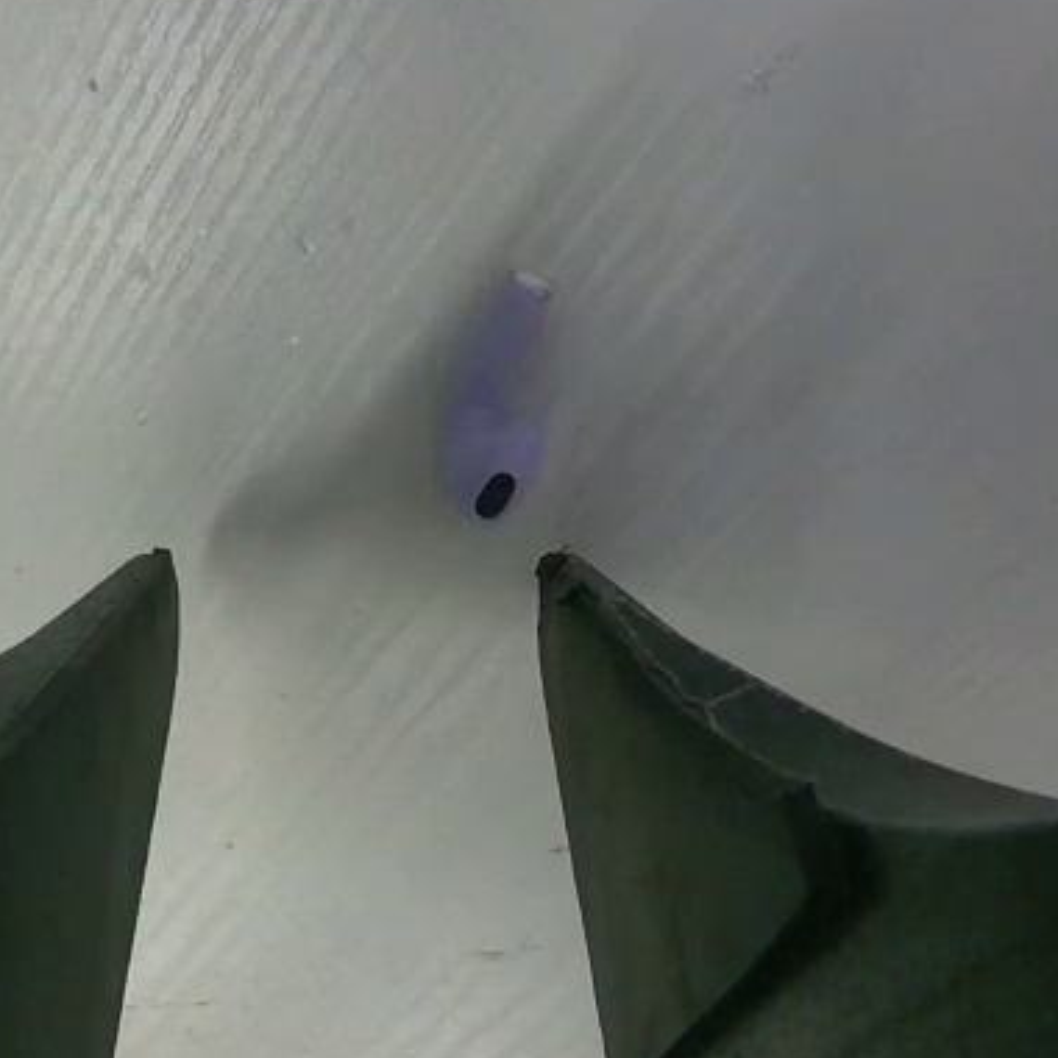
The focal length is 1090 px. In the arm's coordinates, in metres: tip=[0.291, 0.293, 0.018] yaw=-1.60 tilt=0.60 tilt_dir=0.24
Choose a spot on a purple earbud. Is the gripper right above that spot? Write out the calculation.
Purple earbud: at (491, 435)
Spot straight below the gripper: (367, 551)
Gap right in the picture: about 0.017 m
Gap up in the picture: about 0.020 m
Picture right, in the arm's axes = (cos(yaw), sin(yaw)) = (cos(-1.60), sin(-1.60)) = (-0.029, -1.000)
Picture up, in the arm's axes = (-sin(yaw), cos(yaw)) = (1.000, -0.029)
Move = gap right * picture right + gap up * picture up = 0.017 * (-0.029, -1.000) + 0.020 * (1.000, -0.029) = (0.020, -0.018) m
New position = tip + move = (0.291, 0.293) + (0.020, -0.018) = (0.311, 0.275) m
Distance to move = sqrt(0.020^2 + (-0.018)^2) = 0.027 m
Lined up (within 0.02 m)? 0.027 >= 0.02, so no
